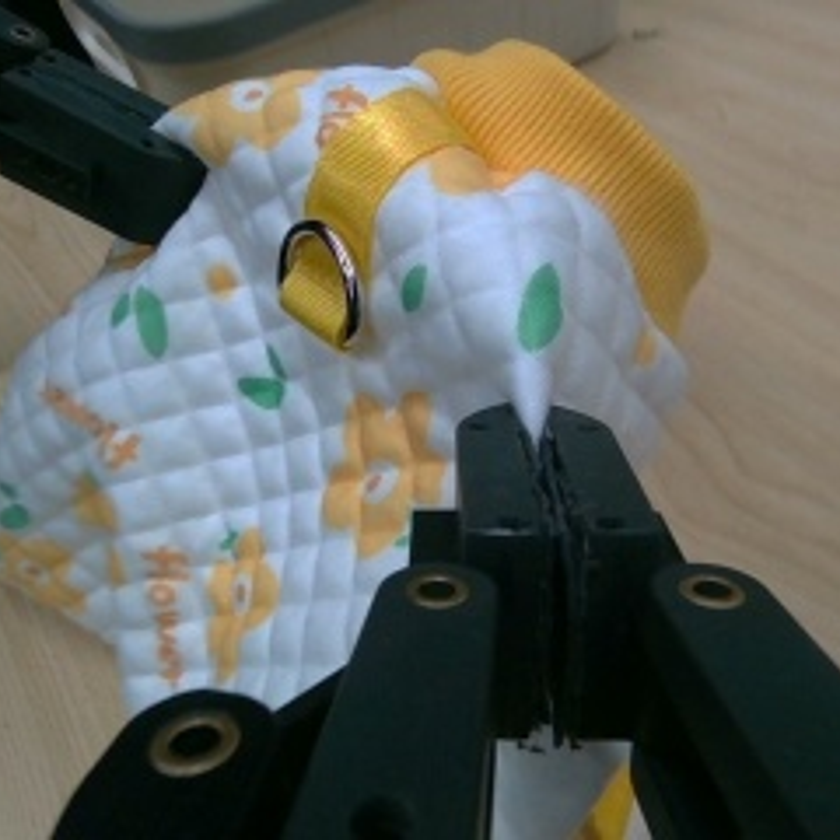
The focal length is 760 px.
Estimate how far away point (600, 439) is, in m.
0.100
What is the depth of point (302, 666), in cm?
15.0
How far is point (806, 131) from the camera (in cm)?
34.1
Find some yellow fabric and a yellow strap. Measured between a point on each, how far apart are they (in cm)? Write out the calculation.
Yellow fabric: pixel (540, 120), depth ≈ 15.0 cm
Yellow strap: pixel (404, 131), depth ≈ 13.5 cm
Offset in the image plane ≈ 2.7 cm
Depth offset = 15.0 - 13.5 = 1.5 cm
Distance = √(offset in the image plane² + depth offset²) = √(2.7² + 1.5²) = 3.1 cm
